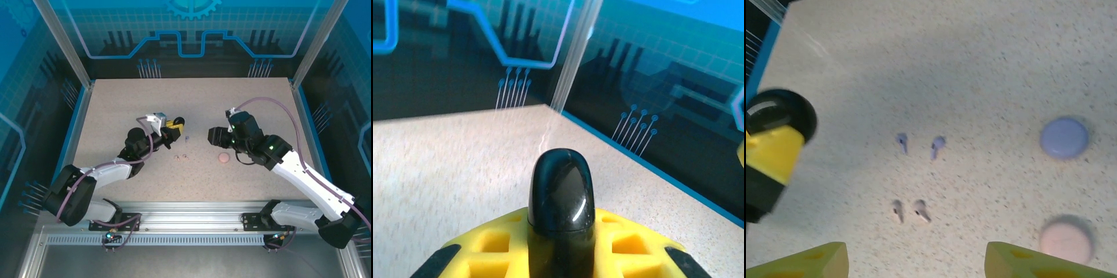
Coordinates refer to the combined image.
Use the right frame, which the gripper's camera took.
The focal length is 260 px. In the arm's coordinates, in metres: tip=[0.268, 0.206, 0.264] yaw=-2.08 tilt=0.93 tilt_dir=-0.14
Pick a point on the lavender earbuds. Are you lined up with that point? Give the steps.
Lavender earbuds: at (902, 141)
Where the gripper would land if lowered straight down: (1009, 259)
Gap right in the picture ~ -0.137 m
Gap up in the picture ~ 0.178 m
Picture right, in the arm's axes = (cos(yaw), sin(yaw)) = (cos(-2.08), sin(-2.08)) = (-0.487, -0.873)
Picture up, in the arm's axes = (-sin(yaw), cos(yaw)) = (0.873, -0.487)
Move = gap right * picture right + gap up * picture up = -0.137 * (-0.487, -0.873) + 0.178 * (0.873, -0.487) = (0.222, 0.033) m
New position = tip + move = (0.268, 0.206) + (0.222, 0.033) = (0.490, 0.239) m
Distance to move = sqrt(0.222**2 + 0.033**2) = 0.224 m
Lined up (within 0.02 m)? 0.224 >= 0.02, so no
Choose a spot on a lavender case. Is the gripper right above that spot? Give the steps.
Lavender case: at (1064, 137)
Where the gripper would land if lowered straight down: (1009, 259)
Gap right in the picture ~ 0.081 m
Gap up in the picture ~ 0.129 m
Picture right, in the arm's axes = (cos(yaw), sin(yaw)) = (cos(-2.08), sin(-2.08)) = (-0.487, -0.873)
Picture up, in the arm's axes = (-sin(yaw), cos(yaw)) = (0.873, -0.487)
Move = gap right * picture right + gap up * picture up = 0.081 * (-0.487, -0.873) + 0.129 * (0.873, -0.487) = (0.073, -0.134) m
New position = tip + move = (0.268, 0.206) + (0.073, -0.134) = (0.341, 0.072) m
Distance to move = sqrt(0.073**2 + (-0.134)**2) = 0.153 m
Lined up (within 0.02 m)? 0.153 >= 0.02, so no
